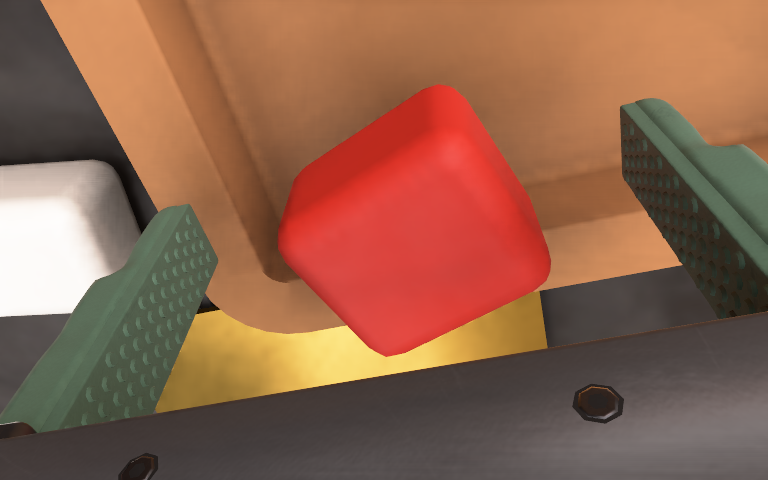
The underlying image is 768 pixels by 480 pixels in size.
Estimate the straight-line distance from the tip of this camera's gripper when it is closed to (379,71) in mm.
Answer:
49

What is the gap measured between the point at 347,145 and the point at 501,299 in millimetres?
54

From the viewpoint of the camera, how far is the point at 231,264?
0.185 meters

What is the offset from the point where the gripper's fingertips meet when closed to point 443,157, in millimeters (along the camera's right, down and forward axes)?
(8, -4, -33)

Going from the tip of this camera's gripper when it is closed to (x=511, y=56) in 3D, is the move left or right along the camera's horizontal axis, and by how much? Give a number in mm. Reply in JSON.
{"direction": "right", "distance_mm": 34}

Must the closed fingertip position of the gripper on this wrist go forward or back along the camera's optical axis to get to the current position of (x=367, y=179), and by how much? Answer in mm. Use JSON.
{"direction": "back", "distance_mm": 26}

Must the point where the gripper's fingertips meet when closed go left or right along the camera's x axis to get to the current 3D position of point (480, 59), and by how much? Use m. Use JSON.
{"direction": "right", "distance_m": 0.025}

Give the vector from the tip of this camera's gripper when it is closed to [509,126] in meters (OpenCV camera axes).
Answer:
(0.036, -0.024, 0.037)

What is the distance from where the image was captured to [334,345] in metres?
0.244

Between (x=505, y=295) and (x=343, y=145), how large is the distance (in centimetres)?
5.6

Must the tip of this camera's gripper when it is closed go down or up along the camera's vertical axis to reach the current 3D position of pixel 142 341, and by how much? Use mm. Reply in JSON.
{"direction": "down", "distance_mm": 34}

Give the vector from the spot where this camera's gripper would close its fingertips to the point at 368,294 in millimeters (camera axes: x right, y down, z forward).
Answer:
(-8, 26, -13)

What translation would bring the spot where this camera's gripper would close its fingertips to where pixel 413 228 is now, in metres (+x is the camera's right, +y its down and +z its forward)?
(0.002, 0.011, -0.024)

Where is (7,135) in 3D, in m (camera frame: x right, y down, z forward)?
(-0.130, -0.036, 0.200)

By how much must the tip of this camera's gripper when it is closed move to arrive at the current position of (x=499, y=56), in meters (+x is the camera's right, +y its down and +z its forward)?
(0.031, -0.043, 0.025)

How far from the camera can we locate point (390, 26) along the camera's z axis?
0.173 m

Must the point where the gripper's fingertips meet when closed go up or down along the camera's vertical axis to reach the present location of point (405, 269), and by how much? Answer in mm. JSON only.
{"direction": "down", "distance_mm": 20}

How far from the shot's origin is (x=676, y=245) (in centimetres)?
11.8

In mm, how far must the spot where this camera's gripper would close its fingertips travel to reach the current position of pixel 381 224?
27

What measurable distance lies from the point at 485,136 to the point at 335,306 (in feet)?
0.181
